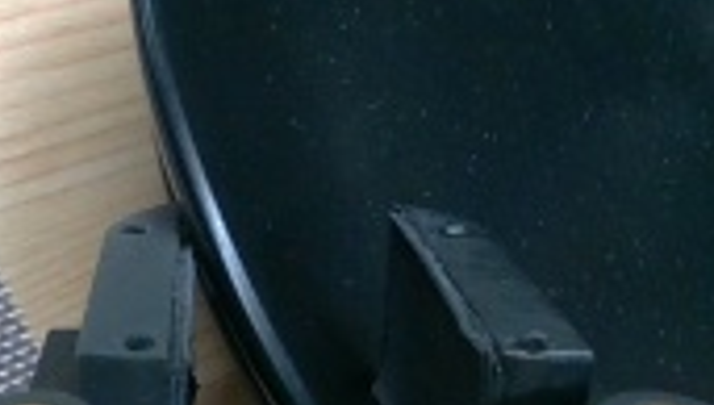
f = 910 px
Question: Depth check: is the top plate @ (582, 43) in front of the spot at pixel (294, 139) from the camera's point of view? True or false?
Answer: false

Question: What's the distance from my viewpoint to the spot at pixel (582, 127)?
Answer: around 8.3 in

Question: The spot at pixel (519, 77) is how far from the camera?
Answer: around 8.2 in

Question: From the camera's point of view, is the spot at pixel (603, 118) or the spot at pixel (77, 248) farther away?
Answer: the spot at pixel (603, 118)

Question: How far does the camera sit from the spot at pixel (127, 185)?
Answer: around 6.3 in

Question: In this picture, how far from the camera is the spot at pixel (139, 386)?
Answer: around 2.8 in

